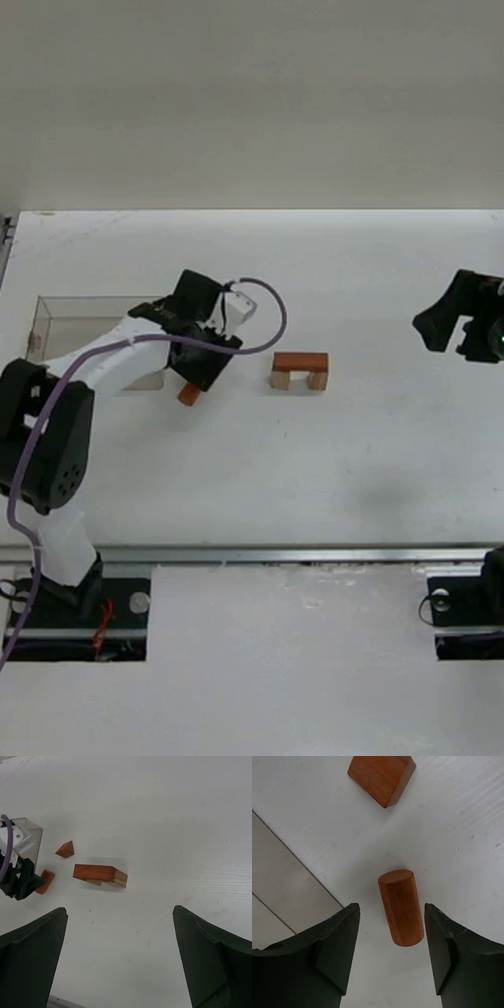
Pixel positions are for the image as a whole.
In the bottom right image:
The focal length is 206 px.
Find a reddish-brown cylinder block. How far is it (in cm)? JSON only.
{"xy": [401, 906], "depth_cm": 15.8}
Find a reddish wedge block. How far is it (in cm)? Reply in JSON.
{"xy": [381, 774], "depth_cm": 11.9}
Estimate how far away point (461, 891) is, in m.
0.17
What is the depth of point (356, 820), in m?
0.16
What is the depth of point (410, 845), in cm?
16.4
